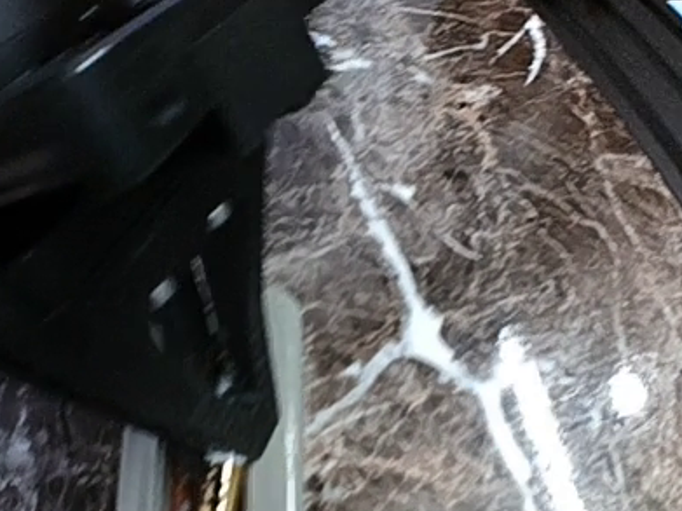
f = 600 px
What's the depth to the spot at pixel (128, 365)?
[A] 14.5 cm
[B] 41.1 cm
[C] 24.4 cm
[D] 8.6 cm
[D] 8.6 cm
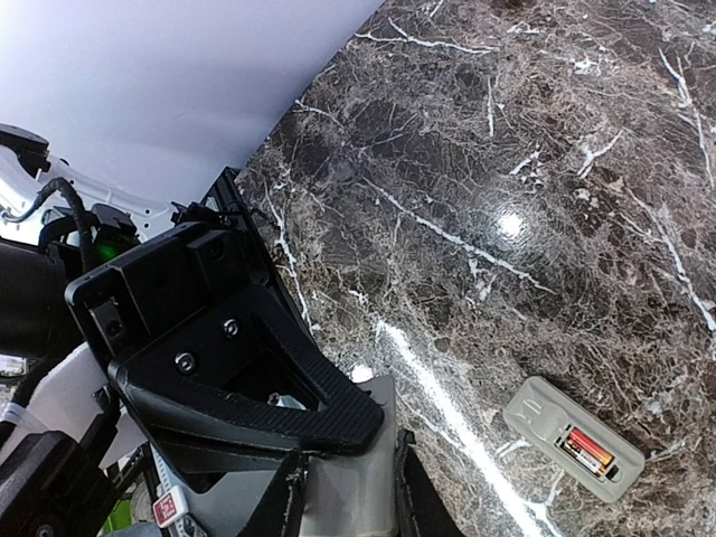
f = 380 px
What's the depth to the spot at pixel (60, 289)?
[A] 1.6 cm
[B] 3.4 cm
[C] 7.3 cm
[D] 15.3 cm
[D] 15.3 cm
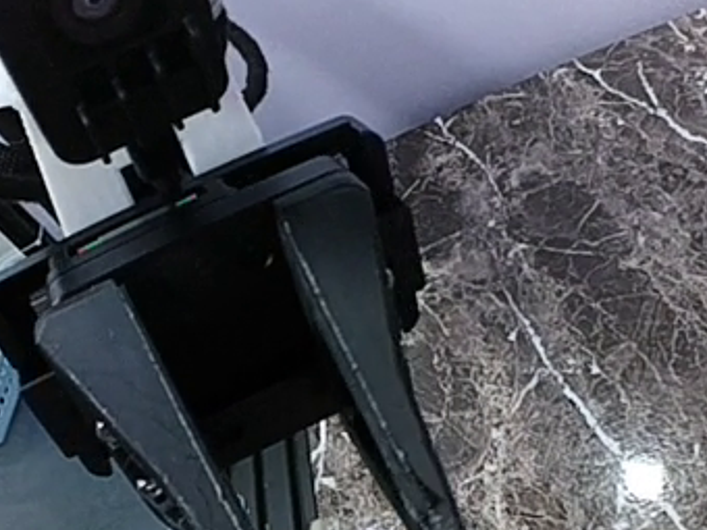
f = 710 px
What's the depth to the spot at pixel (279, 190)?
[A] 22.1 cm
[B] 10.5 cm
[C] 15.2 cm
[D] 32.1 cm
[C] 15.2 cm
